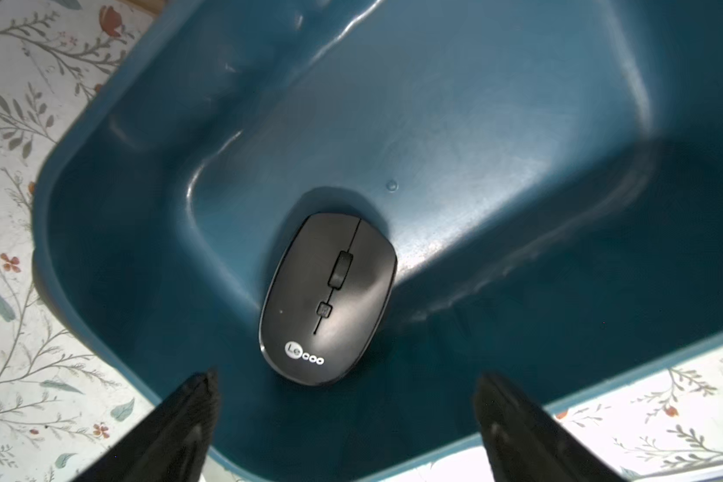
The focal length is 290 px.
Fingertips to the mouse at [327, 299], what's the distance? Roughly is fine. 45 millimeters
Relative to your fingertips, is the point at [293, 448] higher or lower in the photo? Lower
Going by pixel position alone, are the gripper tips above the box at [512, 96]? No
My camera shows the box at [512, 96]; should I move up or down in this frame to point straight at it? Up
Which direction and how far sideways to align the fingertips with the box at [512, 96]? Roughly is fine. 74 millimeters to the right
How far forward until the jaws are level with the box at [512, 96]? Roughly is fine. 74 millimeters
